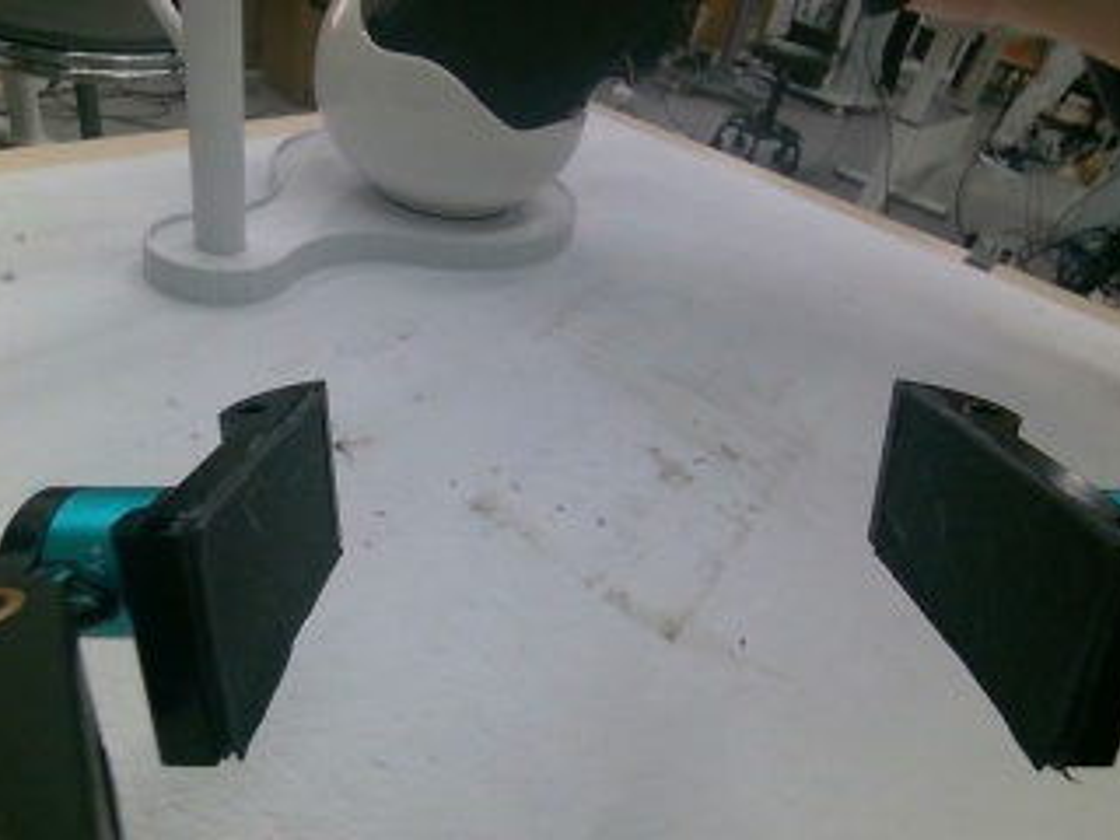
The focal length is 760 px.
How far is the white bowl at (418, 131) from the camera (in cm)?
34.7
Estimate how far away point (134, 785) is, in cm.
15.0
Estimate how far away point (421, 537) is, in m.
0.225
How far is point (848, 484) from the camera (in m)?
0.295
